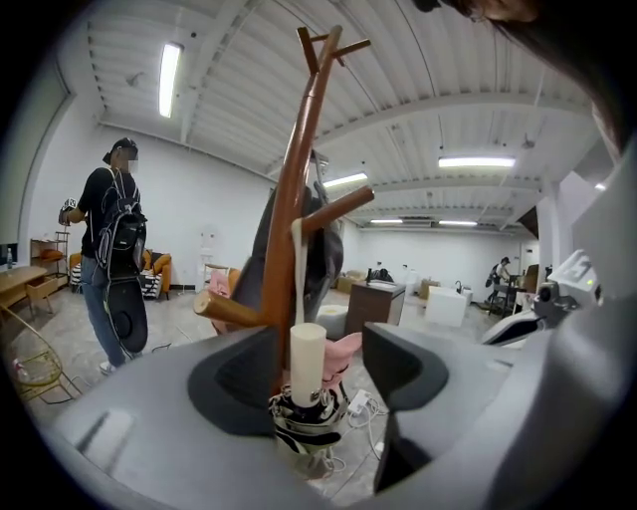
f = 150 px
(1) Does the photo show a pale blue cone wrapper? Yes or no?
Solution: no
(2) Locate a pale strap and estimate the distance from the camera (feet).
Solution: column 300, row 265, 0.5ft
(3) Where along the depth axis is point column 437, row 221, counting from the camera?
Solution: about 13.4ft
